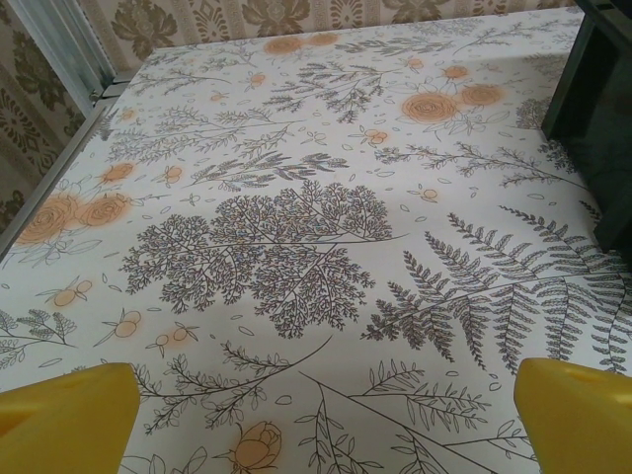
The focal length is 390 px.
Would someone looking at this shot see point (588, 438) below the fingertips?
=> Yes
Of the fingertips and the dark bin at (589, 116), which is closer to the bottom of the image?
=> The fingertips
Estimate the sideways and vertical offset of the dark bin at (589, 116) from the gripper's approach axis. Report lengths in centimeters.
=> Right: 14.7 cm; up: 4.0 cm
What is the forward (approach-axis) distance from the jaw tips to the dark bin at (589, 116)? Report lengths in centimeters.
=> 15.0 cm
